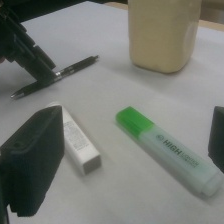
**How much jaw opening does the green highlighter located at (x=167, y=152) require, in centimetres? Answer in a sentence.**
It measures about 2.7 centimetres.

**How big is the green highlighter located at (x=167, y=152) along its longest side, in centimetres? Tell me briefly.**
About 11.8 centimetres.

**What's the camera depth reading for the green highlighter located at (x=167, y=152), in centimetres? Answer in a sentence.**
Its depth is about 19.8 centimetres.

